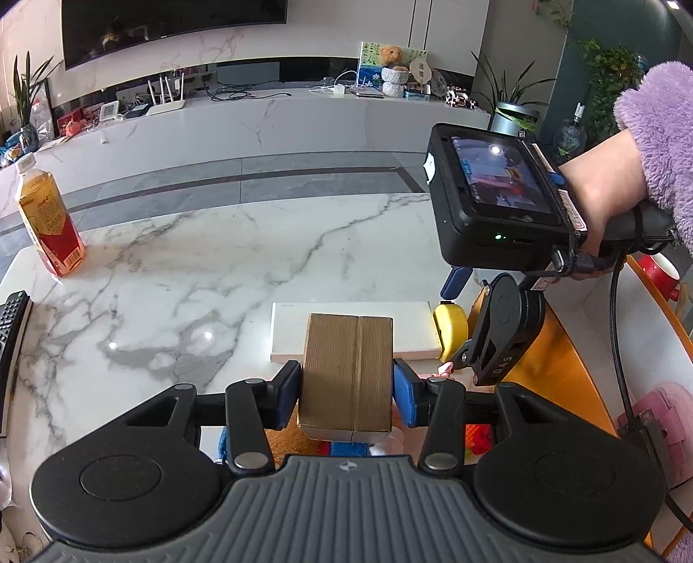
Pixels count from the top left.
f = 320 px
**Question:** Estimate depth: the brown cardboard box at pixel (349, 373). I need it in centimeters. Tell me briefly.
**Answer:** The camera is 13.4 cm from the brown cardboard box at pixel (349, 373).

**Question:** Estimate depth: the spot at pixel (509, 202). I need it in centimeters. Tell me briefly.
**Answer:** The camera is 12.6 cm from the spot at pixel (509, 202).

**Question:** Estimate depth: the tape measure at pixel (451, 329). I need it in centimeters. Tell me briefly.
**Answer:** The camera is 27.3 cm from the tape measure at pixel (451, 329).

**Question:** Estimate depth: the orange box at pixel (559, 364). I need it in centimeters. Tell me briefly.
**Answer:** The camera is 18.8 cm from the orange box at pixel (559, 364).

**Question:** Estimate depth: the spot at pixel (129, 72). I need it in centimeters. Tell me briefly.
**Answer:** The camera is 110.1 cm from the spot at pixel (129, 72).

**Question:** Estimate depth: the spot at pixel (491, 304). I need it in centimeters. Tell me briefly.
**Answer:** The camera is 19.8 cm from the spot at pixel (491, 304).

